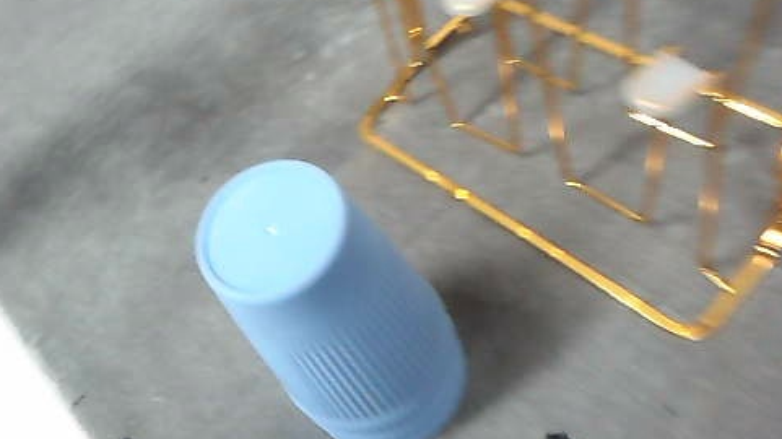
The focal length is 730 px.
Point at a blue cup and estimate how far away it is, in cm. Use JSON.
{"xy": [345, 321], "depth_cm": 26.7}
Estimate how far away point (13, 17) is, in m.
0.624
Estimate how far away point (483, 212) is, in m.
0.400
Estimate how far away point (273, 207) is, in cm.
25.7
